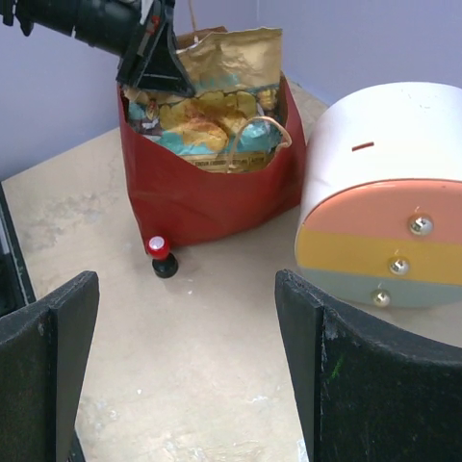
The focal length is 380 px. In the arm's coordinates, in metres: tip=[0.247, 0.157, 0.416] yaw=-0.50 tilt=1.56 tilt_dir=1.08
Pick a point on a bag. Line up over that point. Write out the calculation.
Bag: pixel (233, 67)
Where the gripper would land: (242, 449)
Error right in the image ≈ 0.036 m, after correcting for the viewing angle (in raw pixels, the point is left of the landing spot)
Error up in the image ≈ 0.381 m
Image right, in the arm's axes = (cos(yaw), sin(yaw)) = (cos(-0.50), sin(-0.50)) = (0.878, -0.479)
Image up, in the arm's axes = (-sin(yaw), cos(yaw)) = (0.479, 0.878)
Move = error right · image right + error up · image up = 0.036 · (0.878, -0.479) + 0.381 · (0.479, 0.878) = (0.214, 0.317) m
New position = tip + move = (0.247, 0.157) + (0.214, 0.317) = (0.461, 0.474) m
Length of the move = √(0.214² + 0.317²) = 0.382 m
Lined up before moving (within 0.02 m)? 0.382 ≥ 0.02, so no
